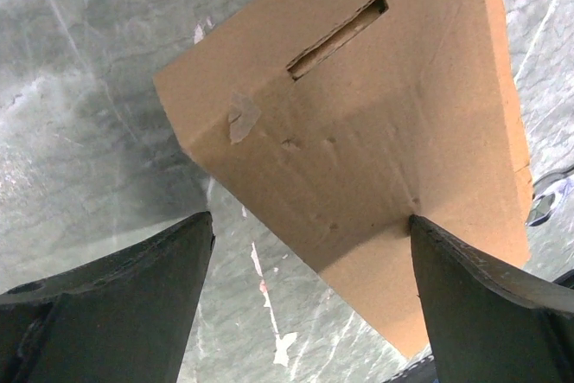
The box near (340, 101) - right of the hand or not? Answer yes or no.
yes
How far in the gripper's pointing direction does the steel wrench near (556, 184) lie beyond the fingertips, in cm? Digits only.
9.3
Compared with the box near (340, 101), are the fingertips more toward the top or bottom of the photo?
bottom
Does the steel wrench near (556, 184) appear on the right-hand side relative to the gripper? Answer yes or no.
yes
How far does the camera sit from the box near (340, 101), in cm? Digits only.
10.1
